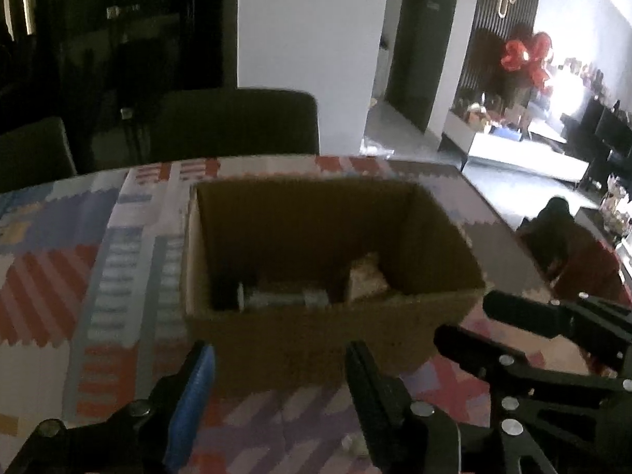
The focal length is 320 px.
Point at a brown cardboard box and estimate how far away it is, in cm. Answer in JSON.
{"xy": [278, 230], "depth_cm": 33.2}
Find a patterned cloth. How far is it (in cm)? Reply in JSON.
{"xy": [43, 307], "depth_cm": 35.1}
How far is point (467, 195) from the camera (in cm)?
57.8
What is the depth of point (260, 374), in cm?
26.4
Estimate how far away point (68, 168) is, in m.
0.617
